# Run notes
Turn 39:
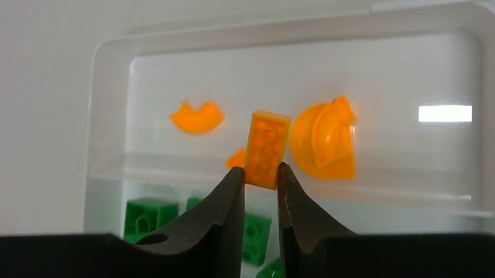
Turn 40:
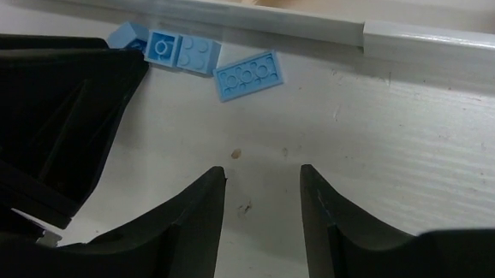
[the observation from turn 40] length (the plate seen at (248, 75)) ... 3 centimetres.
